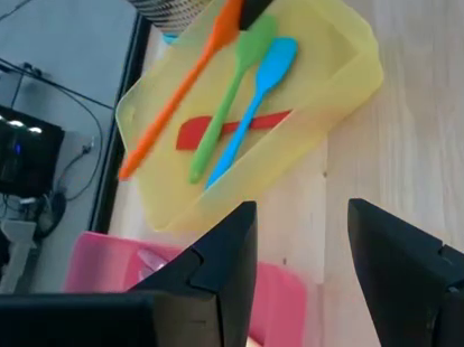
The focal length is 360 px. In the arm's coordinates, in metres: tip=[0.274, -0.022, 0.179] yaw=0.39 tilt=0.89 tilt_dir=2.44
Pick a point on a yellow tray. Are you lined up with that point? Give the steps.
Yellow tray: pixel (337, 28)
Going straight down, the gripper lands at: (410, 267)
Offset right in the picture ≈ -0.033 m
Offset up in the picture ≈ 0.231 m
Picture right, in the arm's axes = (cos(yaw), sin(yaw)) = (cos(0.39), sin(0.39)) = (0.925, 0.380)
Picture up, in the arm's axes = (-sin(yaw), cos(yaw)) = (-0.380, 0.925)
Move = offset right × picture right + offset up × picture up = -0.033 × (0.925, 0.380) + 0.231 × (-0.380, 0.925) = (-0.118, 0.201) m
Goal = tip + move = (0.274, -0.022) + (-0.118, 0.201) = (0.156, 0.179) m
Distance to move = √((-0.118)² + 0.201²) = 0.233 m
Lined up (within 0.02 m)? 0.233 ≥ 0.02, so no
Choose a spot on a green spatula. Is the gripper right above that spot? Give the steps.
Green spatula: pixel (253, 44)
Going straight down, the gripper lands at: (410, 267)
Offset right in the picture ≈ -0.122 m
Offset up in the picture ≈ 0.237 m
Picture right, in the arm's axes = (cos(yaw), sin(yaw)) = (cos(0.39), sin(0.39)) = (0.925, 0.380)
Picture up, in the arm's axes = (-sin(yaw), cos(yaw)) = (-0.380, 0.925)
Move = offset right × picture right + offset up × picture up = -0.122 × (0.925, 0.380) + 0.237 × (-0.380, 0.925) = (-0.203, 0.173) m
Goal = tip + move = (0.274, -0.022) + (-0.203, 0.173) = (0.071, 0.151) m
Distance to move = √((-0.203)² + 0.173²) = 0.267 m
Lined up (within 0.02 m)? 0.267 ≥ 0.02, so no
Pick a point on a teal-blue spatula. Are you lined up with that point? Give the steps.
Teal-blue spatula: pixel (280, 55)
Going straight down, the gripper lands at: (410, 267)
Offset right in the picture ≈ -0.096 m
Offset up in the picture ≈ 0.219 m
Picture right, in the arm's axes = (cos(yaw), sin(yaw)) = (cos(0.39), sin(0.39)) = (0.925, 0.380)
Picture up, in the arm's axes = (-sin(yaw), cos(yaw)) = (-0.380, 0.925)
Move = offset right × picture right + offset up × picture up = -0.096 × (0.925, 0.380) + 0.219 × (-0.380, 0.925) = (-0.172, 0.166) m
Goal = tip + move = (0.274, -0.022) + (-0.172, 0.166) = (0.102, 0.144) m
Distance to move = √((-0.172)² + 0.166²) = 0.239 m
Lined up (within 0.02 m)? 0.239 ≥ 0.02, so no
